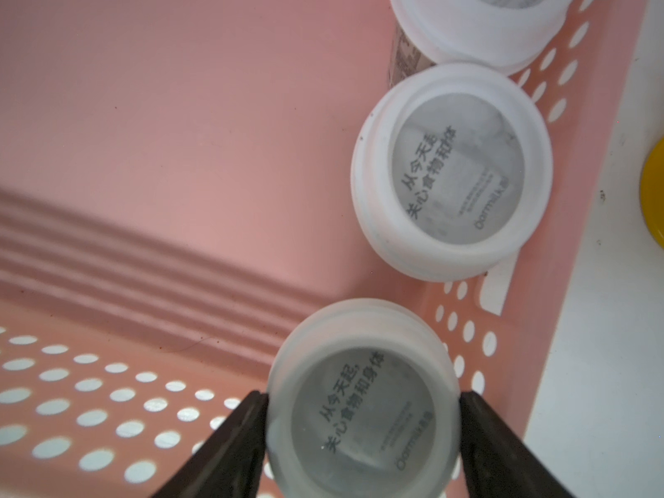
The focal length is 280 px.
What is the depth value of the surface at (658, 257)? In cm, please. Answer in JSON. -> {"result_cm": 16.9}
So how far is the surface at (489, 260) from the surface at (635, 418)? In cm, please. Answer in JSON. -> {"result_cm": 19.9}
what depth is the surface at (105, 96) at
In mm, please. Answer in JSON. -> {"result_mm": 169}
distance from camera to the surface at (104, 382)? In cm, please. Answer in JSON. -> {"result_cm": 13.7}
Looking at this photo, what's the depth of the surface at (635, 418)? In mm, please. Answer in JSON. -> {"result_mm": 170}
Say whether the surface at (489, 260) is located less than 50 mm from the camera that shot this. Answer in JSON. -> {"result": false}
